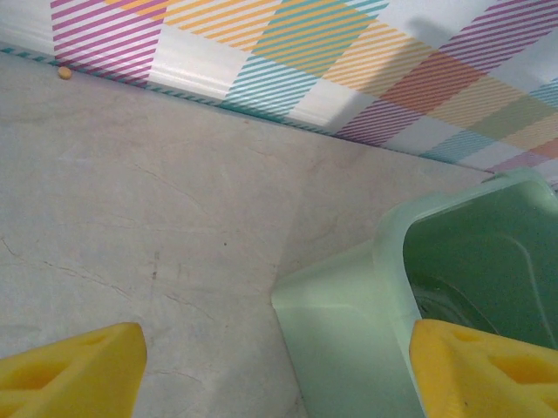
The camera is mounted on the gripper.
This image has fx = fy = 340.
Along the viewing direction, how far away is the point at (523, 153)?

Approx. 60.0 cm.

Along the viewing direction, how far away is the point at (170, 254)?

Approx. 32.5 cm.

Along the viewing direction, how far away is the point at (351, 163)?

Approx. 48.3 cm.

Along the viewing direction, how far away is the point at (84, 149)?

Approx. 31.7 cm.

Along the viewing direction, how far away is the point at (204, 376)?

Approx. 30.6 cm.

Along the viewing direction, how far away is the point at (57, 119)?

Approx. 31.4 cm.

